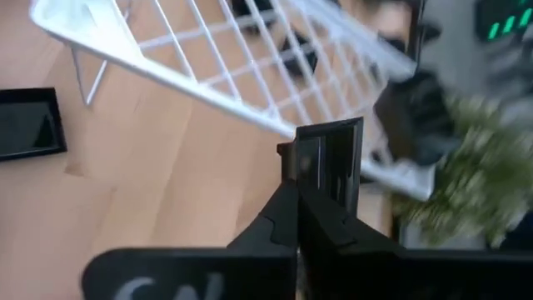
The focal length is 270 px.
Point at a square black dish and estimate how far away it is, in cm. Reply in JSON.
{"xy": [32, 137], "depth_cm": 23.7}
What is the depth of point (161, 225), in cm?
29.0
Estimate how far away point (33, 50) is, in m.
0.255
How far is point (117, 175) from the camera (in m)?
0.275
